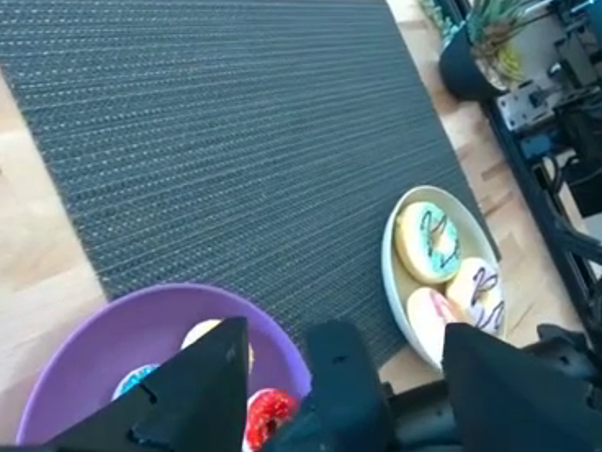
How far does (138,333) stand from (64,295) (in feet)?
0.150

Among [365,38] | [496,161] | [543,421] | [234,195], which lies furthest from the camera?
[496,161]

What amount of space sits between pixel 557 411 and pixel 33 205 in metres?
0.300

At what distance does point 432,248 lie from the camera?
48.6 centimetres

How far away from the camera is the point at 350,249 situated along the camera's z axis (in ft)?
1.471

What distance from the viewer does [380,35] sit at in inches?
22.89

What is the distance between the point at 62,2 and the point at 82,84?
5.9 centimetres

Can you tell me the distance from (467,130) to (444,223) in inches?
7.34

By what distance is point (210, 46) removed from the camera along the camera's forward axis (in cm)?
42.0

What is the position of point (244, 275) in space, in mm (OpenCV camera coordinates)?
(-40, 35, 374)

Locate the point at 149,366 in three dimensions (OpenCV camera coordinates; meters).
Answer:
(-0.087, 0.081, 0.302)

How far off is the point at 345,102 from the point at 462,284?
202 millimetres

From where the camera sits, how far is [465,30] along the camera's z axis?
2.063ft

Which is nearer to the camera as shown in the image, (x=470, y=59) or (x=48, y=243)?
(x=48, y=243)

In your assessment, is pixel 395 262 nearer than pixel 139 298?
No

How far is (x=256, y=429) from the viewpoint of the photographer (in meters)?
0.334

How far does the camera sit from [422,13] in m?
0.658

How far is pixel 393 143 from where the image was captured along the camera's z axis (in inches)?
21.09

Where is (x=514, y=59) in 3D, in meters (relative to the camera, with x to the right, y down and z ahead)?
(0.254, -0.198, 0.636)

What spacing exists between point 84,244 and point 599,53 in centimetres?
84.8

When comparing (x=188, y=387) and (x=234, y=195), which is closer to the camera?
(x=188, y=387)

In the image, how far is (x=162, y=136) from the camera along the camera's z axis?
1.208ft

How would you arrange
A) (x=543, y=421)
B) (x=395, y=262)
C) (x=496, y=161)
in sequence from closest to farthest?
(x=543, y=421) → (x=395, y=262) → (x=496, y=161)
